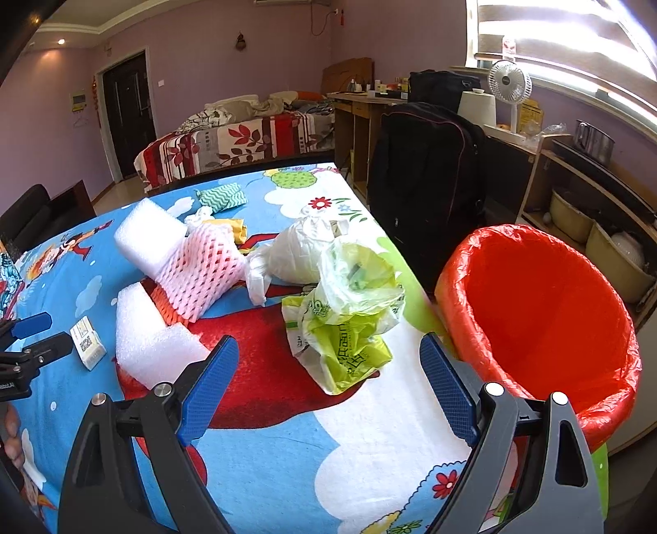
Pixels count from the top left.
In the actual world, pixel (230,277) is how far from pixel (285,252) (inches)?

2.3

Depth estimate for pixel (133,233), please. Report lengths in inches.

7.9

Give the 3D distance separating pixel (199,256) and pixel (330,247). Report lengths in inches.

4.9

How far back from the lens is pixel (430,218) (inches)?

32.1

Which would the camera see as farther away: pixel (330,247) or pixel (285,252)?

pixel (285,252)

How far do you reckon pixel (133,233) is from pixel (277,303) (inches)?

6.7

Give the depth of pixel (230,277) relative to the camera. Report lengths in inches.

8.7

